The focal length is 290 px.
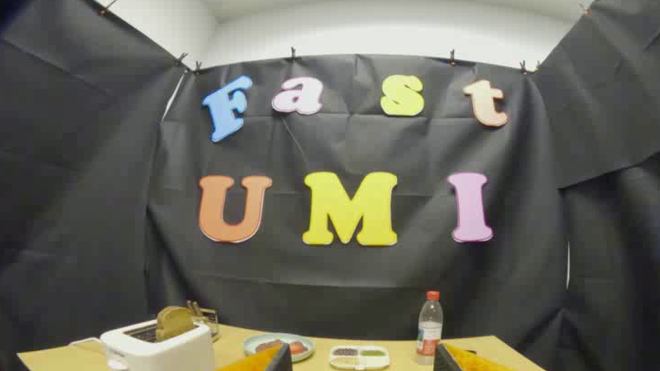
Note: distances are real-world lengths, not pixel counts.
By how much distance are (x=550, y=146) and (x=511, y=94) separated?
0.34 metres

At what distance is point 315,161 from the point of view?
1189mm

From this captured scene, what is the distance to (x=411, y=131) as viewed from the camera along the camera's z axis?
1163 mm

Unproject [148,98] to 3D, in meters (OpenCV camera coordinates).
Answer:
(-0.910, -0.514, 1.160)

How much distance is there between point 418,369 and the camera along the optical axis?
1.816ft

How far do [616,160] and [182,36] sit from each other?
8.232 feet

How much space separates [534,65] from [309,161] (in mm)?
1273

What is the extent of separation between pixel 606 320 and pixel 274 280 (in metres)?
1.24

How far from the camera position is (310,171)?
1179 mm

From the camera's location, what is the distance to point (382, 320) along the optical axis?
93.9 cm

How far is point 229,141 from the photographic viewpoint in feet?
4.19

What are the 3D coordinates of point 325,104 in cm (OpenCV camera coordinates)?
(-3.2, -41.4, 126.3)

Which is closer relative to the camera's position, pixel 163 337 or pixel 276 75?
pixel 163 337

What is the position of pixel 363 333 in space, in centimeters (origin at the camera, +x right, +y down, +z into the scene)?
(10.8, 61.4, 93.1)

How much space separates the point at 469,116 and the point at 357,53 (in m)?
0.66

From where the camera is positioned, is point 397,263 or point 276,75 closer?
point 397,263

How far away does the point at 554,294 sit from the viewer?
2.588ft

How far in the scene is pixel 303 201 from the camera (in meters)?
1.15

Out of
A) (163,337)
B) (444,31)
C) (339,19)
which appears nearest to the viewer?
(163,337)

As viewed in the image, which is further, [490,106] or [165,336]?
[490,106]

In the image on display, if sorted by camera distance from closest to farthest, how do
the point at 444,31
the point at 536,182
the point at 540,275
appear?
the point at 540,275 < the point at 536,182 < the point at 444,31

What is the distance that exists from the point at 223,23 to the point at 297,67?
1380mm

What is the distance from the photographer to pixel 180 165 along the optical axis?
1.21 m
